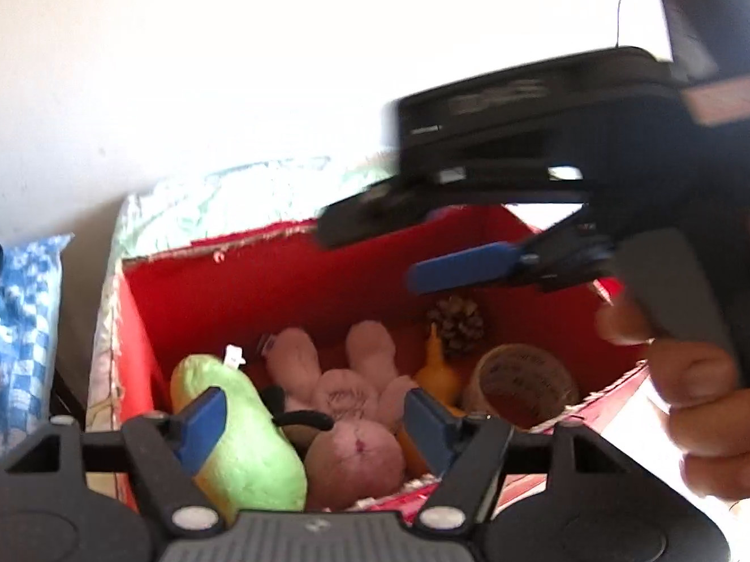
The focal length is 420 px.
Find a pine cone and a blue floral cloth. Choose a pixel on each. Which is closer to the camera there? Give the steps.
Pine cone: pixel (457, 318), depth ≈ 33.6 cm
Blue floral cloth: pixel (24, 303), depth ≈ 40.6 cm
Compare the depths: 33.6 < 40.6
Closer to the camera: pine cone
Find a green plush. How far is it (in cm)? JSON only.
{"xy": [253, 469], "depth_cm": 20.2}
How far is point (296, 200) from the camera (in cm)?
55.3
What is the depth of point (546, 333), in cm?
28.2
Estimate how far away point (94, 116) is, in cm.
49.6
